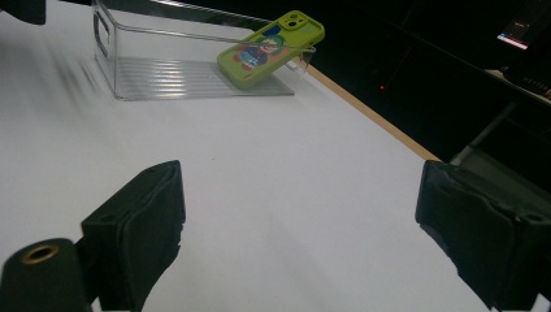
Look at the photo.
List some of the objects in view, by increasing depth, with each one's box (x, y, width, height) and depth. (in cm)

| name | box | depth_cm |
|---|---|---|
| clear plastic bin | [92, 0, 224, 100] | 26.1 |
| green phone case | [217, 10, 108, 78] | 34.5 |

